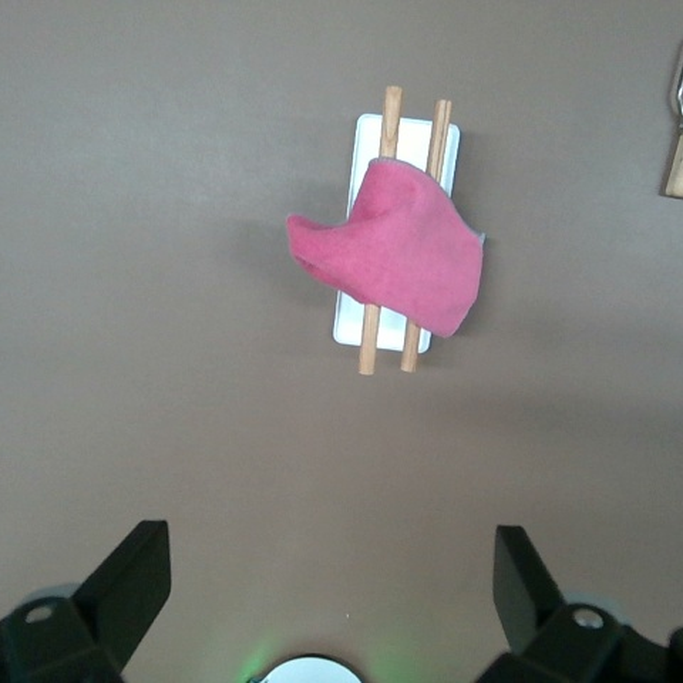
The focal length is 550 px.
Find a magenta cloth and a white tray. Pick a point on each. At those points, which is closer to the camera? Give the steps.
Magenta cloth: at (403, 255), depth ~ 46.1 cm
White tray: at (413, 128), depth ~ 56.6 cm
Compare the depths: 46.1 < 56.6
Closer to the camera: magenta cloth
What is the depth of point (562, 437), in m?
0.639
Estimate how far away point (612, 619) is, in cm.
10.6
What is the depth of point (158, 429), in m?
0.649
